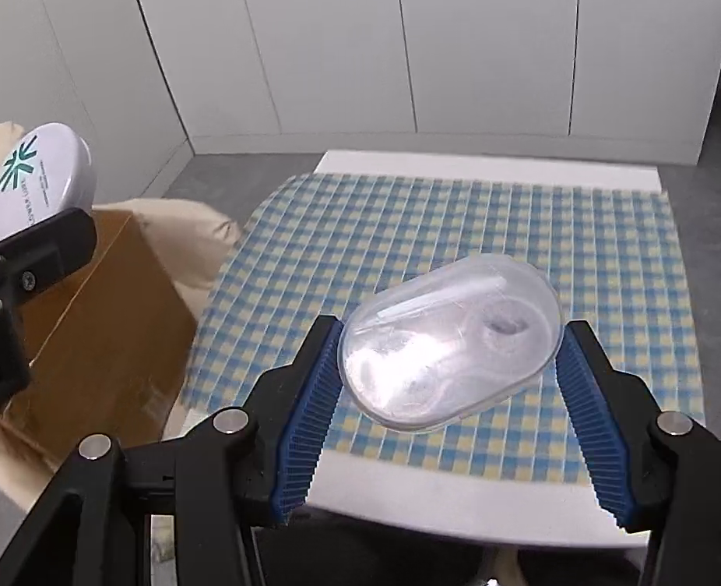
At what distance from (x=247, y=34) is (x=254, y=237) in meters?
0.95

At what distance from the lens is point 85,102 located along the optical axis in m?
1.21

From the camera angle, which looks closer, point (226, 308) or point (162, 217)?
point (226, 308)

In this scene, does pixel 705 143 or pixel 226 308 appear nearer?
pixel 226 308

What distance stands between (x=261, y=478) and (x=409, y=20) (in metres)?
1.31

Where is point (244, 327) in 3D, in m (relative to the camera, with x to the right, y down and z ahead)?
(-0.146, 0.046, 0.596)

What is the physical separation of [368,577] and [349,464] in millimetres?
125

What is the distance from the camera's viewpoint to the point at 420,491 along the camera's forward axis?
1.423ft

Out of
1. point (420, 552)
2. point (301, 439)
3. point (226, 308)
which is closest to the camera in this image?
point (301, 439)

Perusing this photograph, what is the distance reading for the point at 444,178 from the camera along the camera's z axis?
699 millimetres

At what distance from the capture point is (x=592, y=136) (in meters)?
1.26

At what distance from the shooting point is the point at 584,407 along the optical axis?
90 millimetres

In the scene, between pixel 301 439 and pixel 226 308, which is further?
pixel 226 308

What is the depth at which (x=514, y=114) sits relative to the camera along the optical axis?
128.6 centimetres

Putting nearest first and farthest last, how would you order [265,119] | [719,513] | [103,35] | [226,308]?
1. [719,513]
2. [226,308]
3. [103,35]
4. [265,119]

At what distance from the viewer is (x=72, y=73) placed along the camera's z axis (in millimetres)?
1129

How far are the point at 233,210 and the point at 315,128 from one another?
1.253 feet

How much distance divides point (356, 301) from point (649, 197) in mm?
437

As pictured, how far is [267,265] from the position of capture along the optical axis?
65.9 cm

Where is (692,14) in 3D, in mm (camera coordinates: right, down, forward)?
(840, -696, 859)

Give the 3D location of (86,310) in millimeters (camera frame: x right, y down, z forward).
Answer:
(-285, 30, 442)

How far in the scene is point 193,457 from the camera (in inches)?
2.87

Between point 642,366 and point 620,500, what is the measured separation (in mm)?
462
